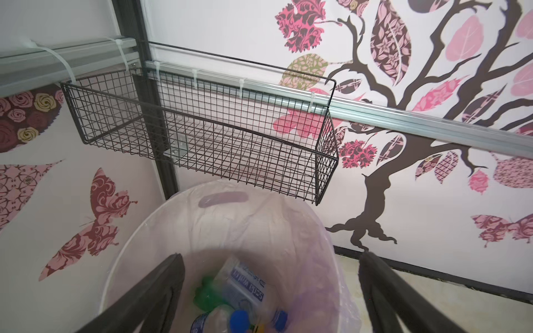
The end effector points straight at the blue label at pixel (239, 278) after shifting six centimetres to the left and twenty-eight centimetres down.
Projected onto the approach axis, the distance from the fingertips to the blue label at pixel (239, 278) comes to seventeen centimetres.
